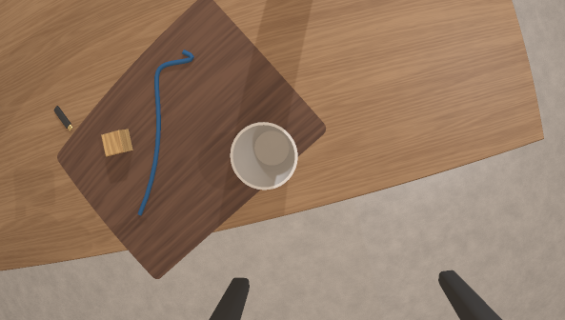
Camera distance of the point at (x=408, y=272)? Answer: 125.4 centimeters
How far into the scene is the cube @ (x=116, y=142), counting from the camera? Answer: 45.8 centimeters
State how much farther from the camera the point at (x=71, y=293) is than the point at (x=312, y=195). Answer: 90.6 centimeters
